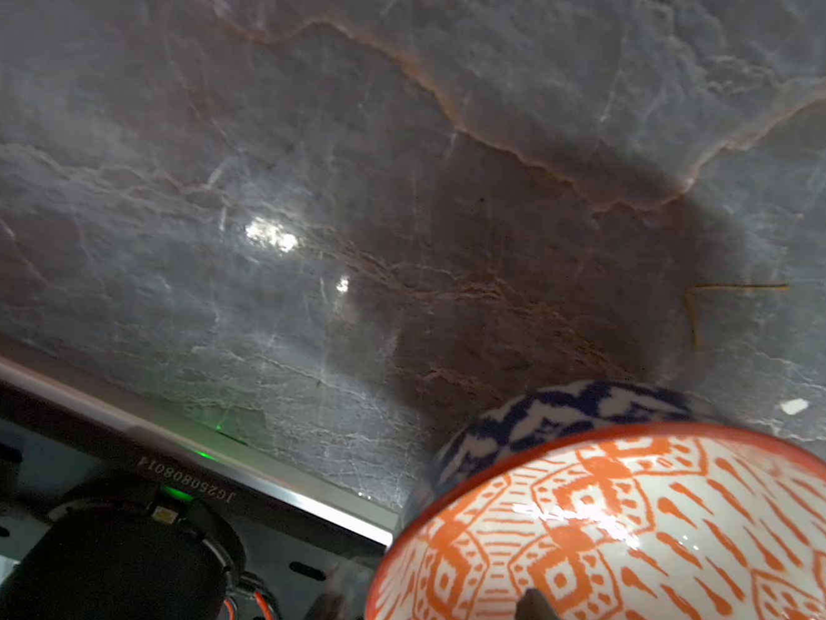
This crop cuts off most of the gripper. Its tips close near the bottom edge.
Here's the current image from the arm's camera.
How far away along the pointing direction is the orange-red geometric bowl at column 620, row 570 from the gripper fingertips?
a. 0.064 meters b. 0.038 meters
b. 0.038 meters

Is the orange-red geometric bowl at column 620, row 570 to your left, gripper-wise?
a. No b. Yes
a. No

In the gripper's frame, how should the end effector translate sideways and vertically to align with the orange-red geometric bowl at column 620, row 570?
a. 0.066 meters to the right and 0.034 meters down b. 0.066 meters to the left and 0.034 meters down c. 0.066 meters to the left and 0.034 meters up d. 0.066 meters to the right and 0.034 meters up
a. 0.066 meters to the right and 0.034 meters down

